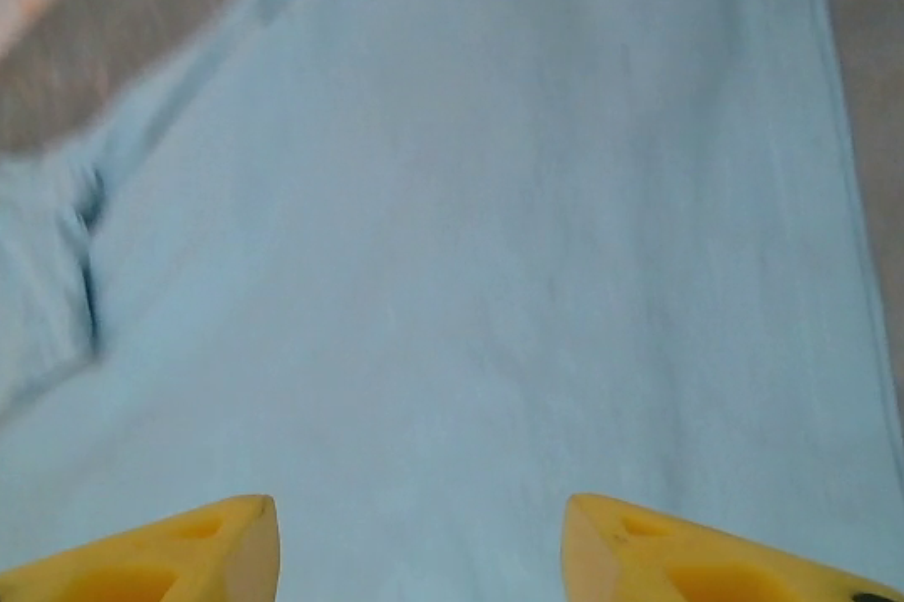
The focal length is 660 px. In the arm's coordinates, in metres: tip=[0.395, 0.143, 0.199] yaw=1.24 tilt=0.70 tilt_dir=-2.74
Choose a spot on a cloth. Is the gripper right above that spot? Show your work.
Cloth: pixel (475, 233)
Where the gripper would land: (652, 388)
Gap right in the picture: about -0.073 m
Gap up in the picture: about 0.063 m
Picture right, in the arm's axes = (cos(yaw), sin(yaw)) = (cos(1.24), sin(1.24)) = (0.325, 0.946)
Picture up, in the arm's axes = (-sin(yaw), cos(yaw)) = (-0.946, 0.325)
Move = gap right * picture right + gap up * picture up = -0.073 * (0.325, 0.946) + 0.063 * (-0.946, 0.325) = (-0.083, -0.049) m
Goal = tip + move = (0.395, 0.143) + (-0.083, -0.049) = (0.312, 0.094) m
Distance to move = sqrt((-0.083)^2 + (-0.049)^2) = 0.096 m
Lined up (within 0.02 m)? 0.096 >= 0.02, so no
